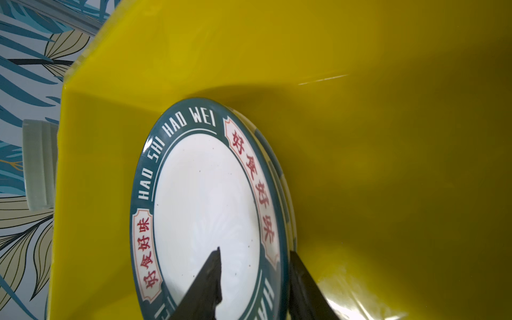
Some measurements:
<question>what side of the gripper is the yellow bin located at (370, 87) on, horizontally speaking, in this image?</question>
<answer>right</answer>
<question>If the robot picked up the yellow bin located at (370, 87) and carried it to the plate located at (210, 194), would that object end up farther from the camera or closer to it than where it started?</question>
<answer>farther</answer>
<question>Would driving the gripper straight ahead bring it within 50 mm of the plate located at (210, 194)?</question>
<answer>yes</answer>
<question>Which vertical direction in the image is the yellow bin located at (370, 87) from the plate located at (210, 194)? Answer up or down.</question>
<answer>up</answer>
